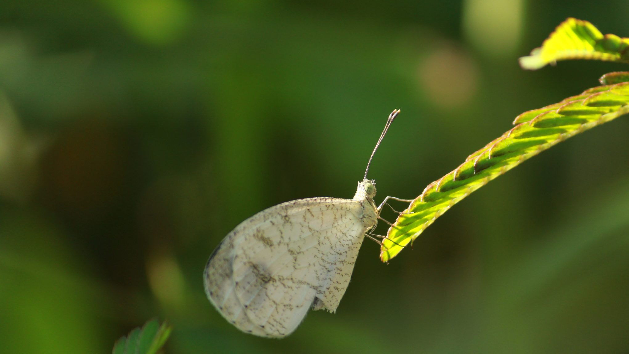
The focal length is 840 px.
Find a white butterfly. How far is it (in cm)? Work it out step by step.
Location: (291, 258)
Endpoints: (222, 313), (398, 113)
Size in pixels = sqrt((398 - 222)^2 + (313 - 113)^2) = 266 px
True size: about 2.7 cm
Distance from the camera = focal length * true size / size in pixels = 840 * 2.7 / 266 = 8.5 cm
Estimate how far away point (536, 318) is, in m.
0.096
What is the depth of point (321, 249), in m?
0.087
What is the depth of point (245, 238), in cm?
8.3
